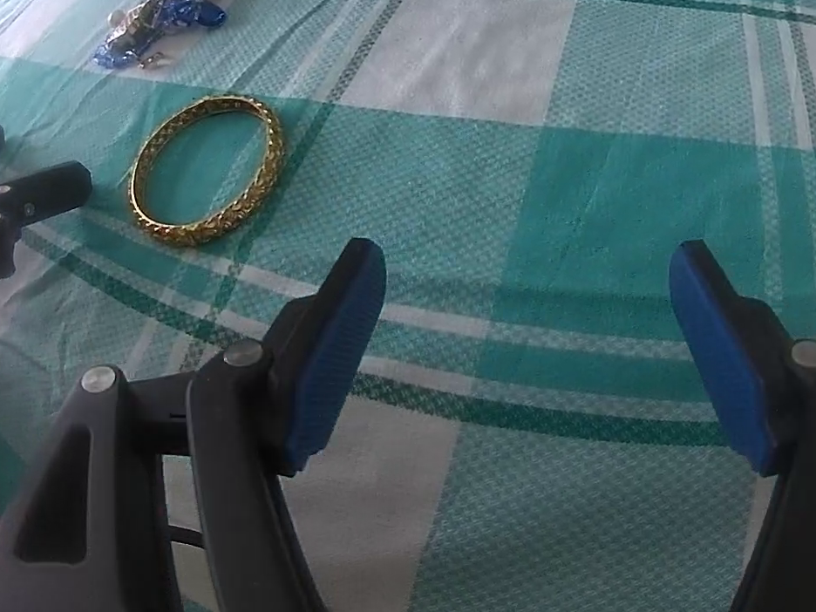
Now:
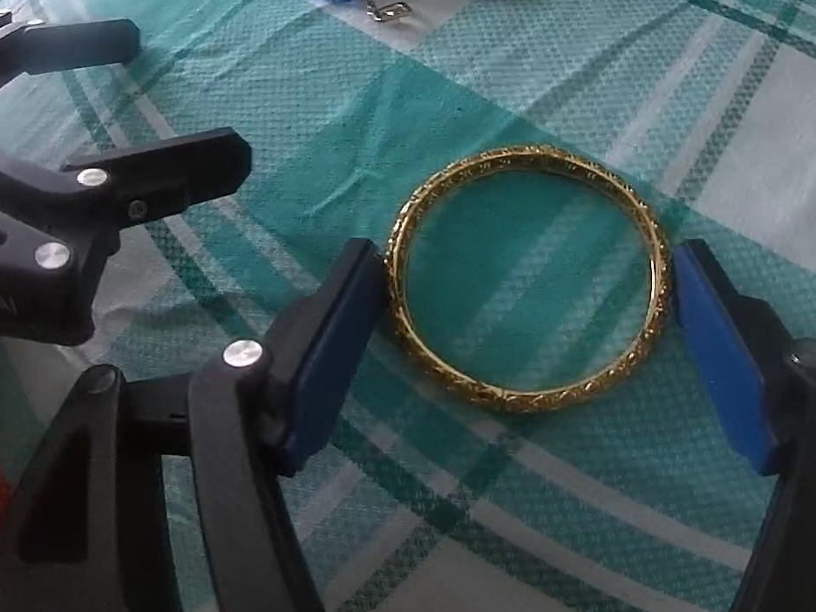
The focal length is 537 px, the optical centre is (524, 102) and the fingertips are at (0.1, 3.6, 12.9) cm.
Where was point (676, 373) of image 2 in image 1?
[298, 193]
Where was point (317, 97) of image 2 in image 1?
[113, 124]
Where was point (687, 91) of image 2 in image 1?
[335, 39]
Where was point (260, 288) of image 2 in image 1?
[91, 239]
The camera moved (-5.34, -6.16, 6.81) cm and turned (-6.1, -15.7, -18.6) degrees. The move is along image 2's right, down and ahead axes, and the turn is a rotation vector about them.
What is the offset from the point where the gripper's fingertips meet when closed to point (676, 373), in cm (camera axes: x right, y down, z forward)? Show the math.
Match in image 1: (298, 193)
Lens distortion: too large to triangulate
Estimated depth ≈ 10.6 cm
Right of the camera ≈ 3.4 cm
Down from the camera ≈ 6.1 cm
Offset = (right, down, depth) − fingertips = (3.4, 6.1, 10.6) − (0.1, 3.6, 12.9) = (3.3, 2.5, -2.3) cm
Between the fingers? maybe
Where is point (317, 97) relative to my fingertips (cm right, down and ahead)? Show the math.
Match in image 1: (113, 124)
Lens distortion: too large to triangulate
Estimated depth ≈ 16.2 cm
Right of the camera ≈ -6.6 cm
Down from the camera ≈ -0.2 cm
Offset = (right, down, depth) − fingertips = (-6.6, -0.2, 16.2) − (0.1, 3.6, 12.9) = (-6.7, -3.8, 3.3) cm
Between the fingers? no
